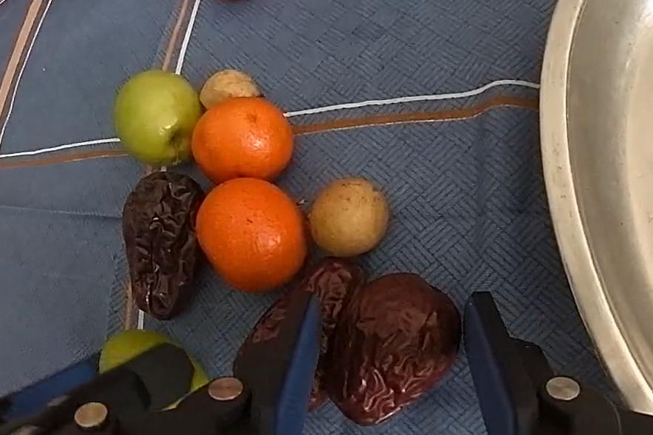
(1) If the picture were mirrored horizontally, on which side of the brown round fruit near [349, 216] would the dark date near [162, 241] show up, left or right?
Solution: Right.
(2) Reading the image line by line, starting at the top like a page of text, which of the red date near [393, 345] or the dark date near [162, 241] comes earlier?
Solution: The dark date.
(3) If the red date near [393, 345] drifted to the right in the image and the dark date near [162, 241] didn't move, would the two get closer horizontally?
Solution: No.
